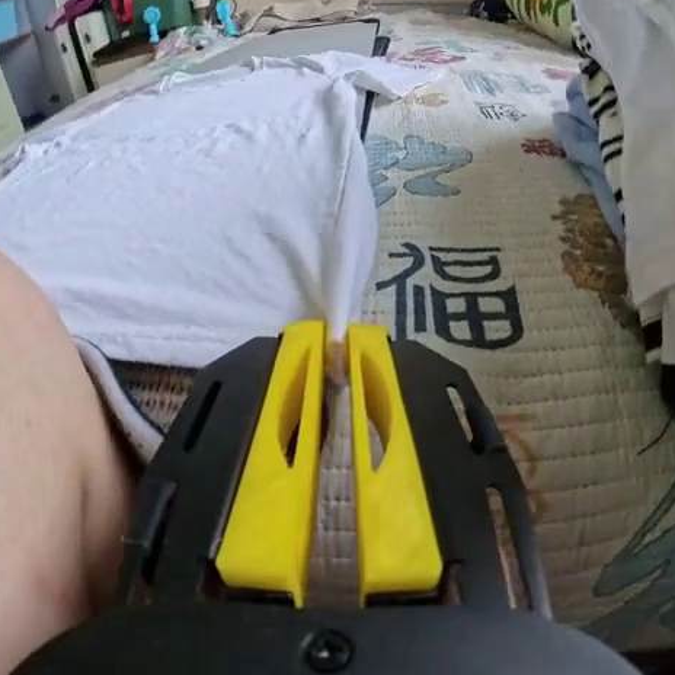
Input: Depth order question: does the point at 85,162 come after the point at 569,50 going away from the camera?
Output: nope
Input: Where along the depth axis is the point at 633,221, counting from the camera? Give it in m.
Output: 0.283 m
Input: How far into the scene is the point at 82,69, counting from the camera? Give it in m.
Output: 3.152 m
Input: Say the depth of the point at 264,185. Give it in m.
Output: 0.546 m
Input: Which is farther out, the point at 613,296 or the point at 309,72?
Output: the point at 309,72
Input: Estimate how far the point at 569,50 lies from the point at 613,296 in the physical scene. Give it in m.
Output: 2.038 m
